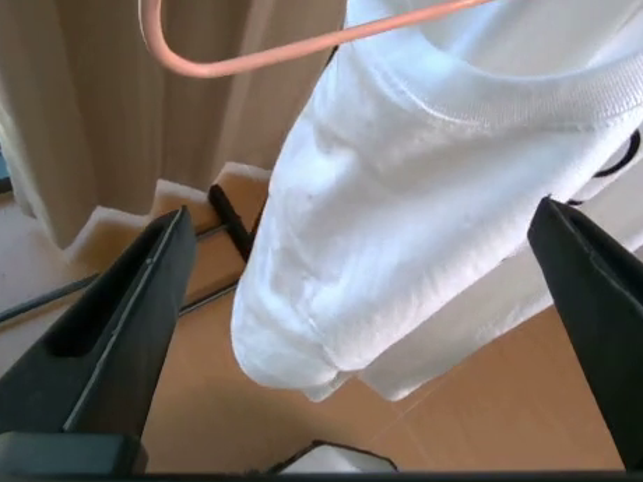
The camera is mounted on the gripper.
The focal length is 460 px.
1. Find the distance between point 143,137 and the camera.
91 centimeters
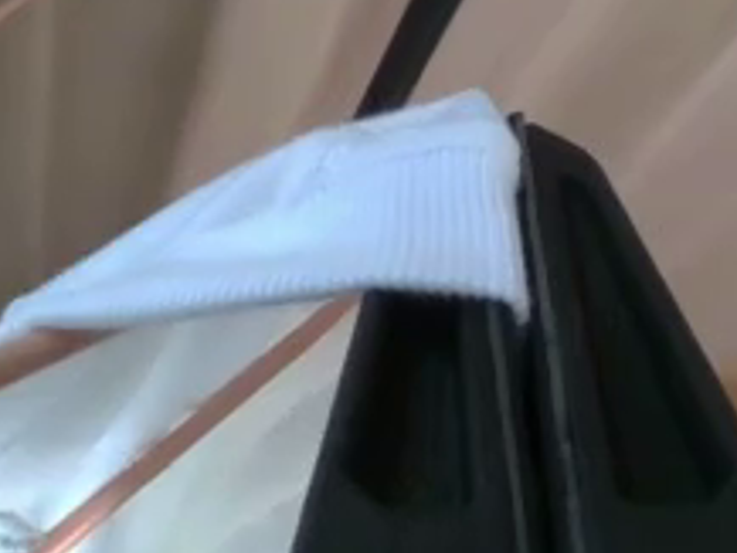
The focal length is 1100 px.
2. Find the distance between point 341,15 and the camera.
73 centimeters
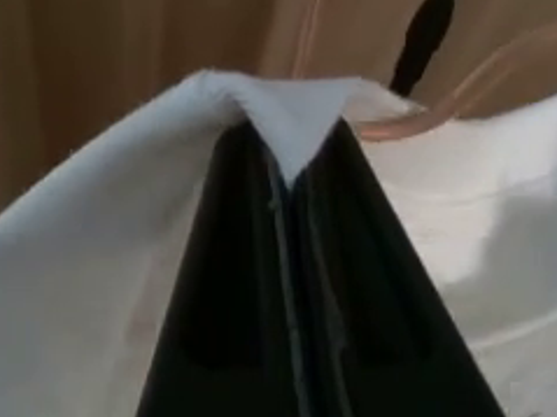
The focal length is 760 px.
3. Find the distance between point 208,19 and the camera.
85 centimeters
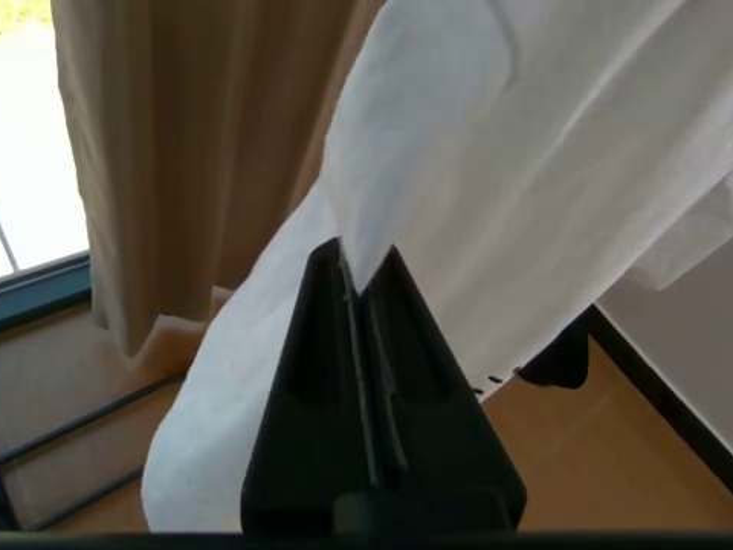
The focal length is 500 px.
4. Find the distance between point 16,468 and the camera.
101 centimeters
